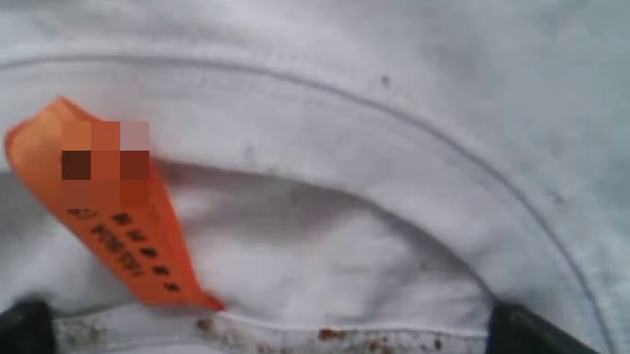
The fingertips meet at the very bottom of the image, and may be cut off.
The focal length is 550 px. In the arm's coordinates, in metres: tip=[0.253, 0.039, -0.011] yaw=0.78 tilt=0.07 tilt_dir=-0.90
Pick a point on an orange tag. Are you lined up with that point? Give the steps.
Orange tag: at (108, 206)
Spot straight below the gripper: (276, 344)
Gap right in the image ≈ -0.030 m
Gap up in the image ≈ 0.037 m
Image right, in the arm's axes = (cos(yaw), sin(yaw)) = (cos(0.78), sin(0.78)) = (0.711, 0.703)
Image up, in the arm's axes = (-sin(yaw), cos(yaw)) = (-0.703, 0.711)
Move = gap right × image right + gap up × image up = -0.030 × (0.711, 0.703) + 0.037 × (-0.703, 0.711) = (-0.047, 0.005) m
Goal = tip + move = (0.253, 0.039) + (-0.047, 0.005) = (0.206, 0.044) m
Length of the move = √((-0.047)² + 0.005²) = 0.047 m
Lined up (within 0.02 m)? 0.047 ≥ 0.02, so no
